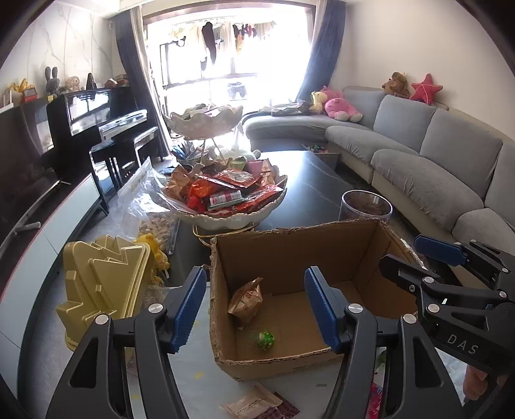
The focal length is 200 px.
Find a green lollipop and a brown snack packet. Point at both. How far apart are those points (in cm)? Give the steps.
Green lollipop: at (266, 340), depth ≈ 23.7 cm
Brown snack packet: at (246, 301), depth ≈ 23.9 cm
Gap across the image ≈ 6.7 cm
Depth gap = 23.9 - 23.7 = 0.2 cm
Straight-line distance = √(gap across the image² + depth gap²) = √(6.7² + 0.2²) = 6.7 cm
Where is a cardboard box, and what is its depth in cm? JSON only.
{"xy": [290, 258], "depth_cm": 26.0}
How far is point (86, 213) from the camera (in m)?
1.029
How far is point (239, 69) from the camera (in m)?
3.073
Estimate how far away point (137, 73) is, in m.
1.577
